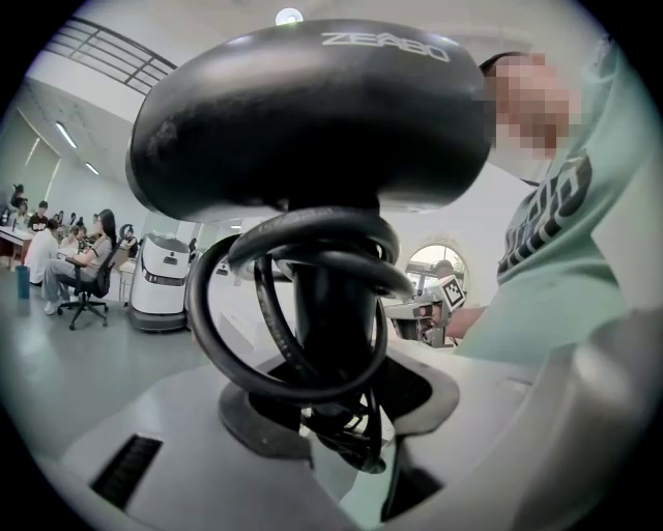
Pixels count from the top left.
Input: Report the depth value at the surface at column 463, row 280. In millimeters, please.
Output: 851 mm
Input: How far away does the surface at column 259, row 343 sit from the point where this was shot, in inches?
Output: 34.5 in
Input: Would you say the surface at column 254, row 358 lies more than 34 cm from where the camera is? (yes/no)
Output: yes
